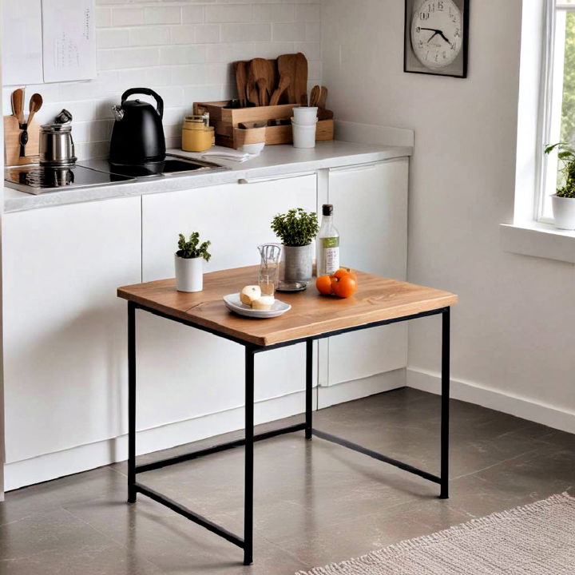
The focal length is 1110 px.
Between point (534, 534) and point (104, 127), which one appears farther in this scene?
point (104, 127)

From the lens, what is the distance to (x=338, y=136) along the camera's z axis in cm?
520

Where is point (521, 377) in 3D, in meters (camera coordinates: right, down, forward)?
(0.98, 0.38, 4.65)

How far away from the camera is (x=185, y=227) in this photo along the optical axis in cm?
417

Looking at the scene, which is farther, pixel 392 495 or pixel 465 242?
pixel 465 242

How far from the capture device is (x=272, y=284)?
11.6 ft

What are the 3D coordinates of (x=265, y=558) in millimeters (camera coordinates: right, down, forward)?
(-68, 845, 3461)

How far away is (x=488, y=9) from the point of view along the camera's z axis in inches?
177

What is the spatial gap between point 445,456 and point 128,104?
1857 millimetres

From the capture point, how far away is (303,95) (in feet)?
16.9

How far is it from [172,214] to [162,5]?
1064 mm

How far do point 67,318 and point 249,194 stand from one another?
89 cm

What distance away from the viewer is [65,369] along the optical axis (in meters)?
3.94

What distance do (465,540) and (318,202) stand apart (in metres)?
1.60

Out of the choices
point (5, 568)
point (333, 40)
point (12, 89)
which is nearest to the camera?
point (5, 568)

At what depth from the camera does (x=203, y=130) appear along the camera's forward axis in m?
4.73

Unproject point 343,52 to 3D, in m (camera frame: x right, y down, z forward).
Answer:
(0.26, -1.09, 5.15)

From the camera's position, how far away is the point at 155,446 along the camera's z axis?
4.29 m

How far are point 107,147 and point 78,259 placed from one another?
0.89 meters

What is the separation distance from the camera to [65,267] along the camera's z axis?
3857 millimetres

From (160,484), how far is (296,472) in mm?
504

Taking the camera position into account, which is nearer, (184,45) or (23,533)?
(23,533)

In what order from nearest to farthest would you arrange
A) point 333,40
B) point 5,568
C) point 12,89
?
1. point 5,568
2. point 12,89
3. point 333,40
